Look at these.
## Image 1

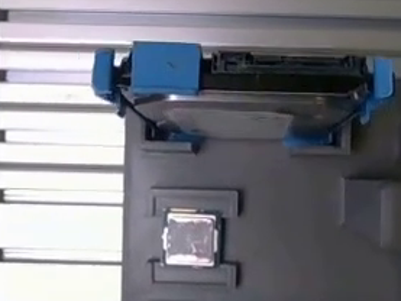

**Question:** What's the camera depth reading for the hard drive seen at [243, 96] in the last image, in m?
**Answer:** Estimated at 0.228 metres.

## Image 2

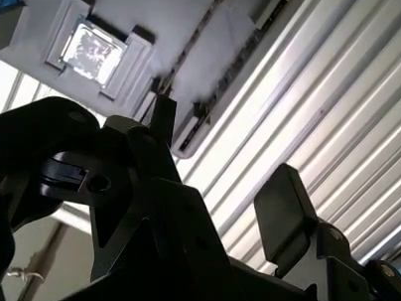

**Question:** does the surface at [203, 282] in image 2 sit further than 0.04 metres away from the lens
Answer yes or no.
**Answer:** yes

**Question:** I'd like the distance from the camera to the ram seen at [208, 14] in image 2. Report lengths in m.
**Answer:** I'd say 0.272 metres.

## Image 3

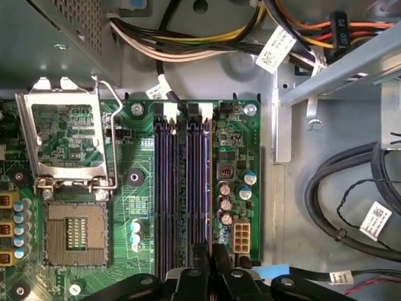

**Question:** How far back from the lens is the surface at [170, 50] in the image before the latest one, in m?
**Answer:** Maybe 0.284 metres.

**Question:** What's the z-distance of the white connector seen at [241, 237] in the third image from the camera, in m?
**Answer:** 0.176 metres.

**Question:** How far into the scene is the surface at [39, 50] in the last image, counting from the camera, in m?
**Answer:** Around 0.123 metres.

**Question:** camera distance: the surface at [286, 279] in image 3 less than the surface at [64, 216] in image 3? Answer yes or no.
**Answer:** yes

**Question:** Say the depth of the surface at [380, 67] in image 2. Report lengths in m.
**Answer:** I'd estimate 0.294 metres.

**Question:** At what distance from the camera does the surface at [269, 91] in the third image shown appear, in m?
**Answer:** Maybe 0.200 metres.

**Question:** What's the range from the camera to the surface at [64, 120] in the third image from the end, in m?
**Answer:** I'd estimate 0.387 metres.

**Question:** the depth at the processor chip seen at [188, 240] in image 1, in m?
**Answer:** Maybe 0.359 metres.

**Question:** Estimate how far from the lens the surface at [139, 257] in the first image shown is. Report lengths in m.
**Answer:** Approximately 0.371 metres.

